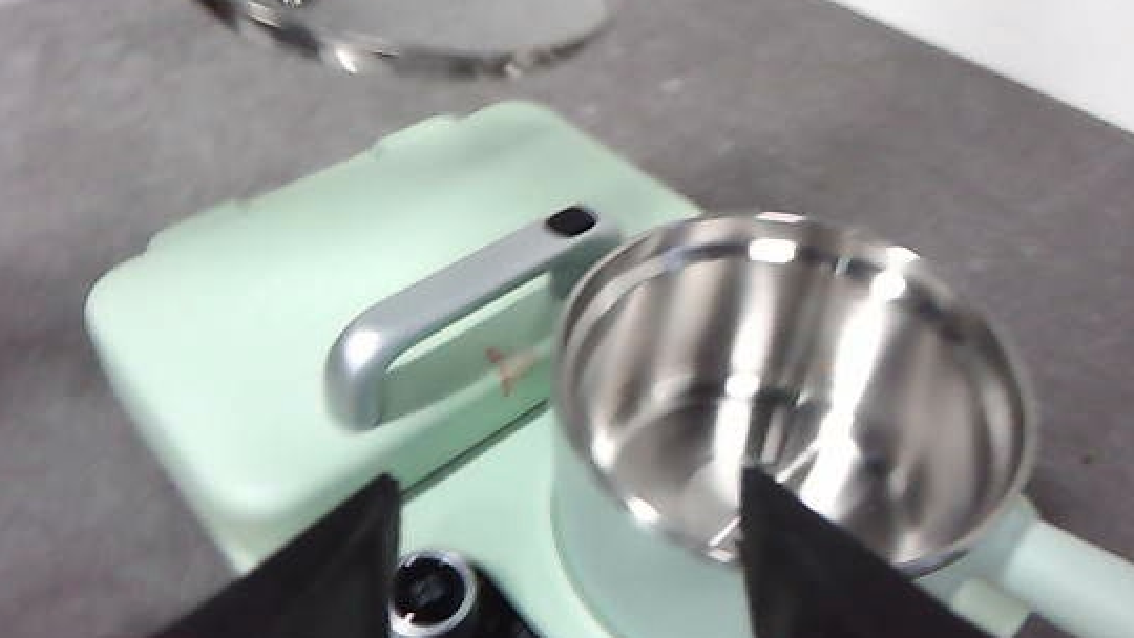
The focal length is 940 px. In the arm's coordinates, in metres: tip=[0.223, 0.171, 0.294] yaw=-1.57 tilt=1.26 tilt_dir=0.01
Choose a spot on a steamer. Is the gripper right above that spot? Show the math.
Steamer: at (786, 408)
Going straight down, the gripper lands: below the image
Gap right in the image ≈ 0.086 m
Gap up in the image ≈ 0.188 m
Image right, in the arm's axes = (cos(yaw), sin(yaw)) = (cos(-1.57), sin(-1.57)) = (0.001, -1.000)
Image up, in the arm's axes = (-sin(yaw), cos(yaw)) = (1.000, 0.001)
Move = gap right * image right + gap up * image up = 0.086 * (0.001, -1.000) + 0.188 * (1.000, 0.001) = (0.188, -0.086) m
New position = tip + move = (0.223, 0.171) + (0.188, -0.086) = (0.411, 0.085) m
Distance to move = sqrt(0.188^2 + (-0.086)^2) = 0.207 m
Lined up (within 0.02 m)? 0.207 >= 0.02, so no
